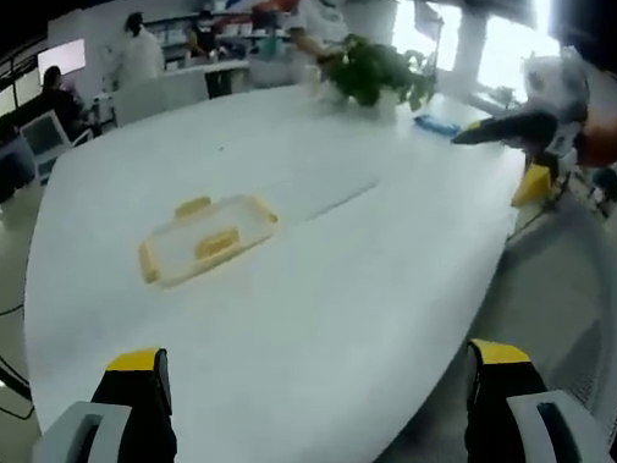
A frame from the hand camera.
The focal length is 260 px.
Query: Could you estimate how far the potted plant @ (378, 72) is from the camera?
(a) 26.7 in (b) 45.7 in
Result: a
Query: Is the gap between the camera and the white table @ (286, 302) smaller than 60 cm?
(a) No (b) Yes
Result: b
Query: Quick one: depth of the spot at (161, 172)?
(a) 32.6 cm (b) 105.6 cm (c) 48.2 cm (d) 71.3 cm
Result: c
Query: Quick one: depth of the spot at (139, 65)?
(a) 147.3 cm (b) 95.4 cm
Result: a
